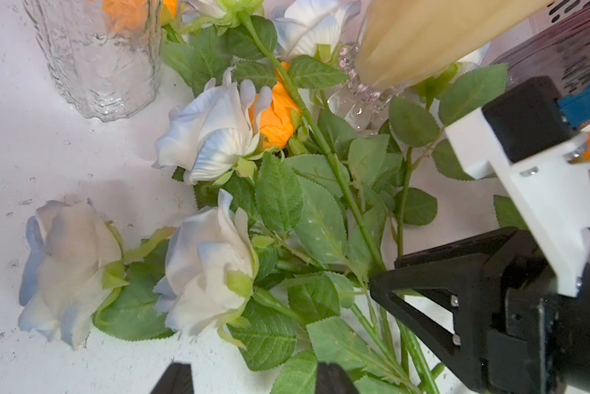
<question>Which of the two gets the larger horizontal pixel coordinate, the white-blue rose near x=310, y=22 or the white rose near x=73, y=243?</question>
<answer>the white-blue rose</answer>
<question>From the camera's spot, on which side of the white-blue rose near x=310, y=22 should I tell someone to look for the white rose near x=73, y=243, left or right?</question>
<answer>left</answer>
<question>If y grows downward from the top of the photo, does the white-blue rose near x=310, y=22 have a smaller y than the white rose near x=73, y=243?</question>
<answer>yes</answer>
